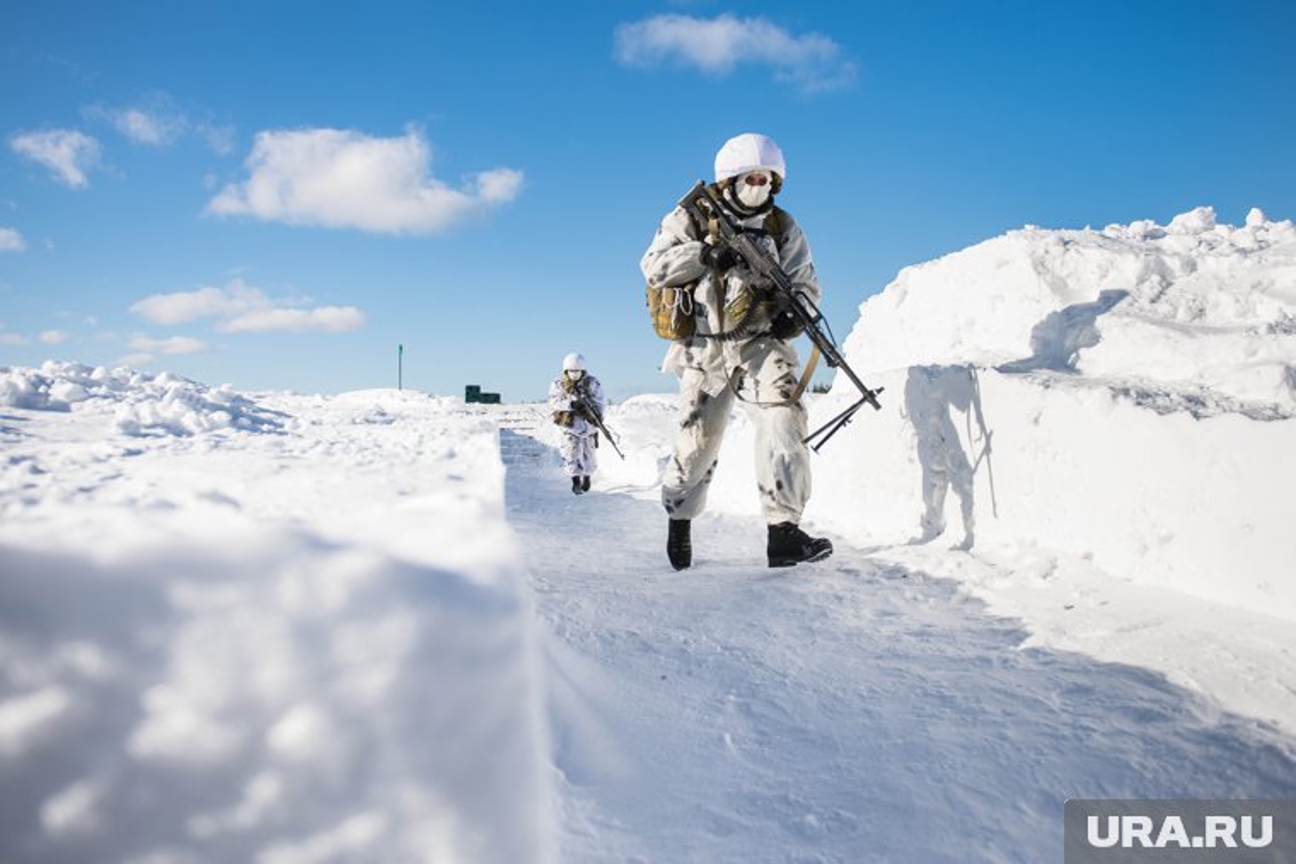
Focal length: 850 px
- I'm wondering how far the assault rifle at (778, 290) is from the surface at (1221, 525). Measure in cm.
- approx. 170.8 centimetres
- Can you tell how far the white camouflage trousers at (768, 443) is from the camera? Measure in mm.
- approx. 3406 millimetres
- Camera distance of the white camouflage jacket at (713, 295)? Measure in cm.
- approx. 348.4 centimetres
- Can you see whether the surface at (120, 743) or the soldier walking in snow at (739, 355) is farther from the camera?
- the soldier walking in snow at (739, 355)
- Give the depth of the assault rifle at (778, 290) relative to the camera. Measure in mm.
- approx. 3405 millimetres
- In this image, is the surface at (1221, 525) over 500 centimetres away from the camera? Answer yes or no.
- no
